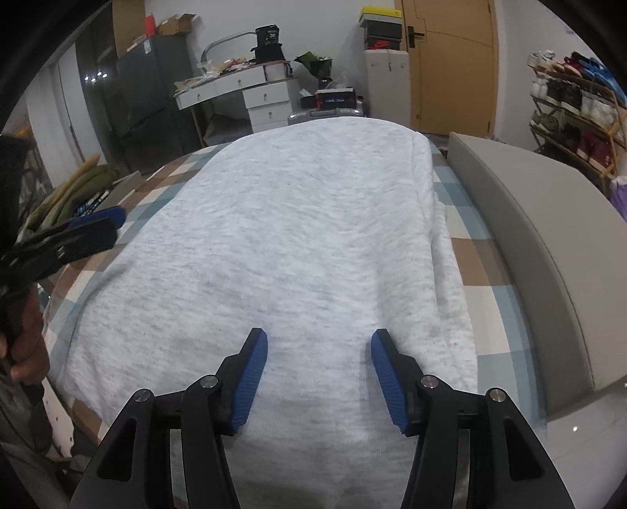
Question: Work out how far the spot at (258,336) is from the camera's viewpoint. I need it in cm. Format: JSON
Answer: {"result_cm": 10.5}

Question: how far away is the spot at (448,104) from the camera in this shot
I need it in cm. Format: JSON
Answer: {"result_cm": 152.0}

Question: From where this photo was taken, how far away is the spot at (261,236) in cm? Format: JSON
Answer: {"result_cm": 15.1}

